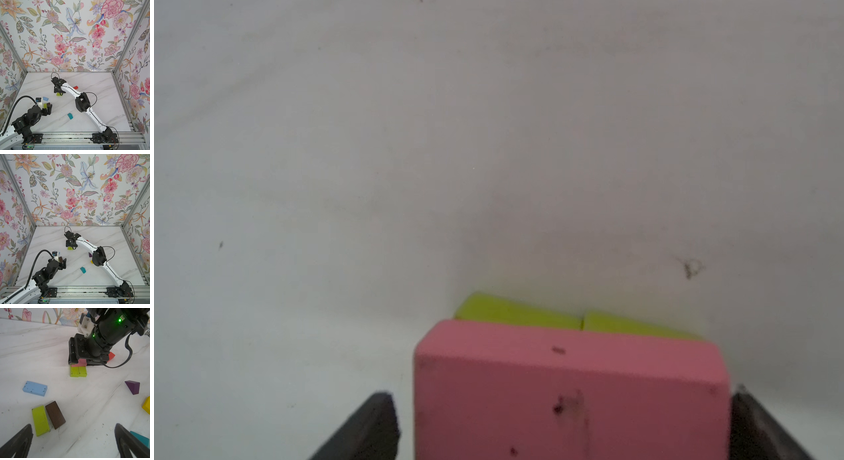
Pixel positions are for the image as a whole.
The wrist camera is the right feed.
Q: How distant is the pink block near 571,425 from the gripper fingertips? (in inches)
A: The fingertips are 0.4 inches from the pink block near 571,425.
